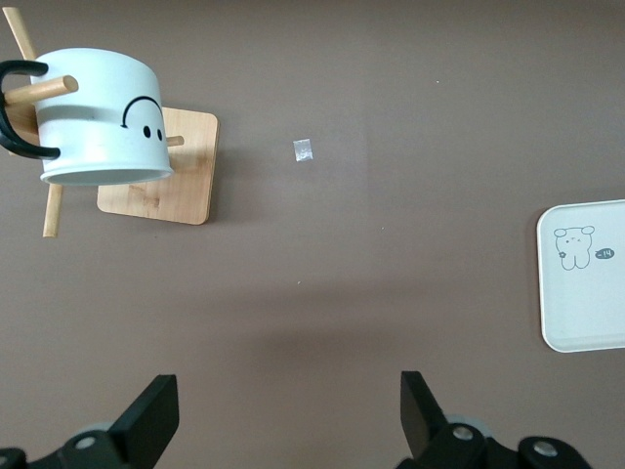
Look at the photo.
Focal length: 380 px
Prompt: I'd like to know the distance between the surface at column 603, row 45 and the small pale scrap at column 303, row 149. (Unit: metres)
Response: 0.451 meters

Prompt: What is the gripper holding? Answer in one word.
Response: Nothing

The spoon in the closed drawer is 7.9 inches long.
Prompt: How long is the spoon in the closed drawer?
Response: The spoon in the closed drawer is 7.9 inches long.

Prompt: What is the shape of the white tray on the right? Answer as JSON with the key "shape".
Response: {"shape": "rectangle with rounded corners"}

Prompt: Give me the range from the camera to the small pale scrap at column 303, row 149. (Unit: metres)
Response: 0.546 meters

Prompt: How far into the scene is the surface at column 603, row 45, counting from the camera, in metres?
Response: 0.534 meters

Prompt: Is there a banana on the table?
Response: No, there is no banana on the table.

